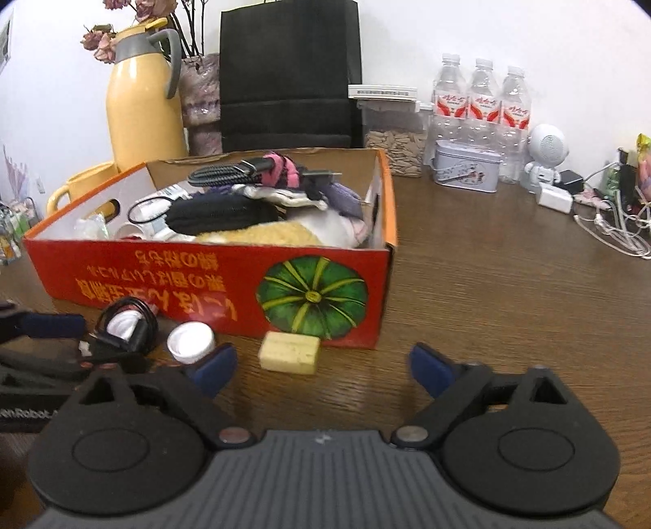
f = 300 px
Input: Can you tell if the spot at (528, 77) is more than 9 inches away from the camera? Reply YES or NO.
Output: YES.
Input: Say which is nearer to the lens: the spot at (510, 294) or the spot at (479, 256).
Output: The spot at (510, 294).
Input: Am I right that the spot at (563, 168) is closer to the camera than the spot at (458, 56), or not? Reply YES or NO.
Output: NO.
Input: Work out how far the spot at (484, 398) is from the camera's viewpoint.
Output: 2.9 inches.
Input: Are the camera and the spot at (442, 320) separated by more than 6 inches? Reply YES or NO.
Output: YES.
